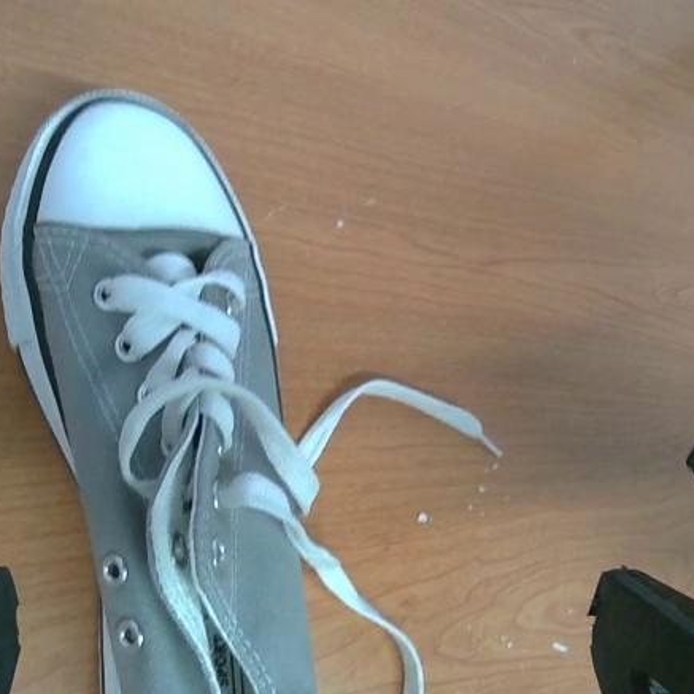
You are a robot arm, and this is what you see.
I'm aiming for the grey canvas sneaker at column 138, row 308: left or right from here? Easy: left.
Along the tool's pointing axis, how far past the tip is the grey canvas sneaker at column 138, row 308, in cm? 10.1 centimeters along the approach axis.
